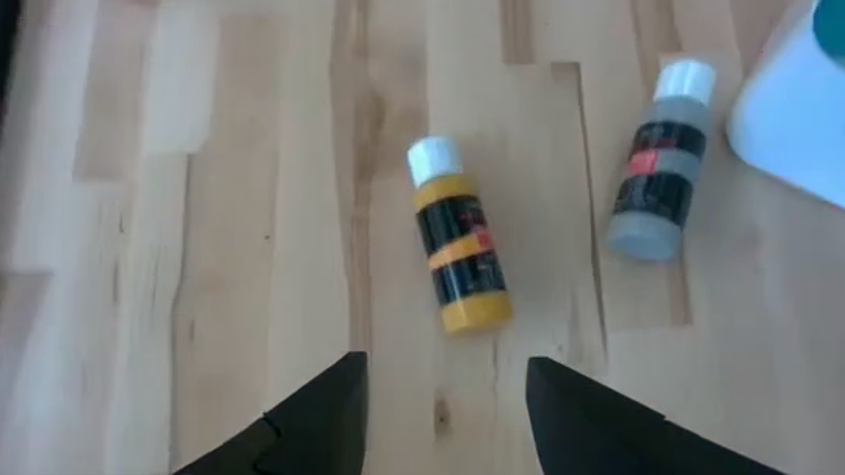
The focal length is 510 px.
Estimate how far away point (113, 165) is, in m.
0.30
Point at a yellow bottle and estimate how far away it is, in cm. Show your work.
Pixel: (456, 235)
Opposite edges: (432, 135), (480, 330)
Span in the image = sqrt((480 - 432)^2 + (330 - 135)^2) = 201 px
Actual span: about 10.2 cm
Distance from the camera = focal length * actual span / span in the image = 510 * 10.2 / 201 = 25.9 cm
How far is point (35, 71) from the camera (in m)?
0.33
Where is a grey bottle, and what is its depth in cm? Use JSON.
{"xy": [660, 157], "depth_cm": 24.0}
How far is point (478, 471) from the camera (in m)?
0.25
